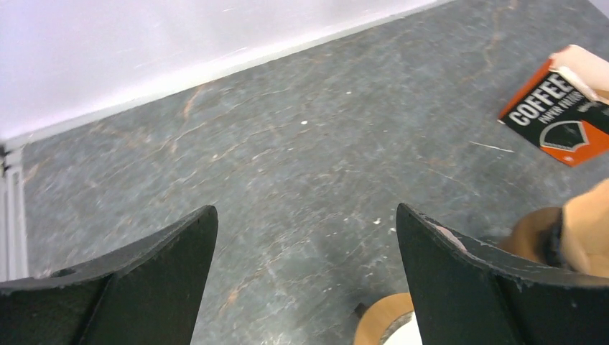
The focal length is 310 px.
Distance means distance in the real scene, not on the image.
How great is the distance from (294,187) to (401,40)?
357mm

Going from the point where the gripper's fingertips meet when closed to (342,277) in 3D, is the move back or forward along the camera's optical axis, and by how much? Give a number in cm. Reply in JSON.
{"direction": "forward", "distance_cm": 28.3}

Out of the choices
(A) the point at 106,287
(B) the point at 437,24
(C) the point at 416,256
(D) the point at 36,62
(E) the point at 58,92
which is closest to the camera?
(A) the point at 106,287

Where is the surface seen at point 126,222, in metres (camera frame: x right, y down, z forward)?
(-0.278, 0.074, 0.469)

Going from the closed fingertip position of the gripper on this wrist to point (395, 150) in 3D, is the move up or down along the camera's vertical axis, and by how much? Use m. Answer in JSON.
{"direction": "up", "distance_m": 0.056}

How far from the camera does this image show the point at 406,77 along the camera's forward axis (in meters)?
0.559

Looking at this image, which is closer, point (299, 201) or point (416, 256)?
point (416, 256)

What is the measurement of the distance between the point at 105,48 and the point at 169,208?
26.3 centimetres

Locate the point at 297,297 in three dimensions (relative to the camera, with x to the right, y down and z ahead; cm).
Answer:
(-1.6, 17.0, 42.3)

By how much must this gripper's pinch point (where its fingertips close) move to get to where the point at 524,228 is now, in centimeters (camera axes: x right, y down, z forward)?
(21.7, 3.6, 15.9)

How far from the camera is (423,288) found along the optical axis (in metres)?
0.114

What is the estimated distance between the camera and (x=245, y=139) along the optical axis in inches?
20.40

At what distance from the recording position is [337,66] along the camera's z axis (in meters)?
0.572

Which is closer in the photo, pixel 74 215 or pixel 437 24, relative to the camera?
pixel 74 215

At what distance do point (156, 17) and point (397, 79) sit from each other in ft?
1.322

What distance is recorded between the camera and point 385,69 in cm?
56.6

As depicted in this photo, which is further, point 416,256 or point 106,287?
point 416,256

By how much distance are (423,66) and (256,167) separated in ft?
1.161

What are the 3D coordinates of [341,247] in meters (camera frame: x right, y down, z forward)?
(0.046, 0.106, 0.447)

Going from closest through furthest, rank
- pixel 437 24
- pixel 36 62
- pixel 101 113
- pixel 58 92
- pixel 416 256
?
pixel 416 256
pixel 36 62
pixel 58 92
pixel 101 113
pixel 437 24

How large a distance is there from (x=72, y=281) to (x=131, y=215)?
0.467 meters

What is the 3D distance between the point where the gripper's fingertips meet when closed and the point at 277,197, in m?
0.333

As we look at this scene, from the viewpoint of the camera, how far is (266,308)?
41.9cm

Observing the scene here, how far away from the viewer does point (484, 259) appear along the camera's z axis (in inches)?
3.25

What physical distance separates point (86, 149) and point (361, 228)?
472 mm

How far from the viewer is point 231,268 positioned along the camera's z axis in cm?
44.0

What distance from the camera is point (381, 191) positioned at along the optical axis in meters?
0.477
